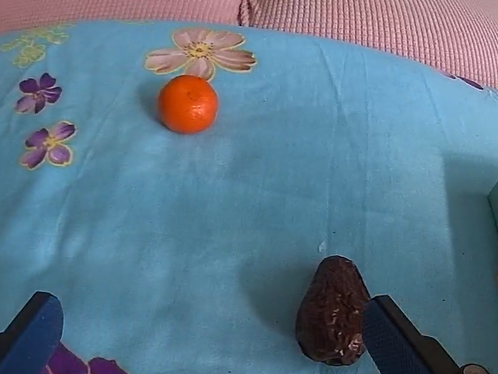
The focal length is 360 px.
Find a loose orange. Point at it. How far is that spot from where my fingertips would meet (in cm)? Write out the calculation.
Where the fingertips would meet: at (208, 283), depth ≈ 13.1 cm
Loose orange: at (188, 104), depth ≈ 20.9 cm
Forward = object depth − fingertip depth = 20.9 − 13.1 = 7.8 cm
Right of the fingertips ≈ -1.2 cm
Down from the fingertips ≈ -8.6 cm
Straight-line distance = √(forward² + right² + down²) = √(7.8² + (-1.2)² + (-8.6)²) = 11.7 cm
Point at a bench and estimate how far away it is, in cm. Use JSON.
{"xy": [145, 223], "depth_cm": 18.9}
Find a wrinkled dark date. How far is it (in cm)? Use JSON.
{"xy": [332, 313], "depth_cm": 13.3}
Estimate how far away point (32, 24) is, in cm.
36.7
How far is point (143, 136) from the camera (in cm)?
22.3
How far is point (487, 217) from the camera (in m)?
0.182
